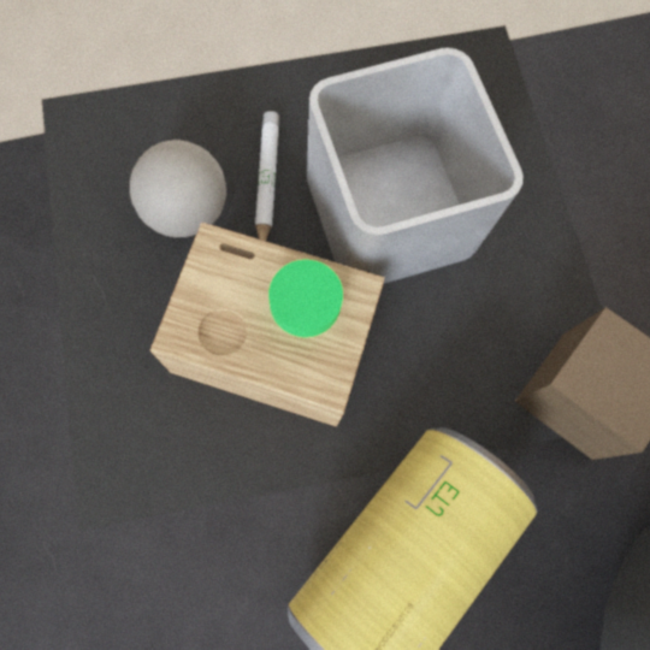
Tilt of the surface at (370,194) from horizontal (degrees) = 0
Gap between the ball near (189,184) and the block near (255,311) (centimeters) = 1
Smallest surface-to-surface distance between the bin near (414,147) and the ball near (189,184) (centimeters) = 5
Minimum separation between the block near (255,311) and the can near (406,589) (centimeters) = 4
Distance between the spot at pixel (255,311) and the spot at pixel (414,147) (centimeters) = 17
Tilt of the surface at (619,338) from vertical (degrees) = 90
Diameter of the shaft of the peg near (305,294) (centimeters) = 4
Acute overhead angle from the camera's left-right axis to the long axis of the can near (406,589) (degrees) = 50
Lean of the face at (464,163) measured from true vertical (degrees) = 0
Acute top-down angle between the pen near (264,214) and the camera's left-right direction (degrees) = 88
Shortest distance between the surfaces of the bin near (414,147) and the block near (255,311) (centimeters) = 1
